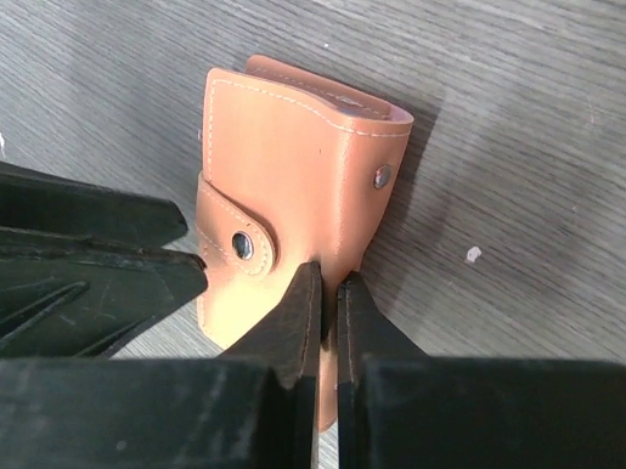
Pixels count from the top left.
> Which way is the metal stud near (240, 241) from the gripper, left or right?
left
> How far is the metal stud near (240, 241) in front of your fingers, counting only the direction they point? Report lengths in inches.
0.6
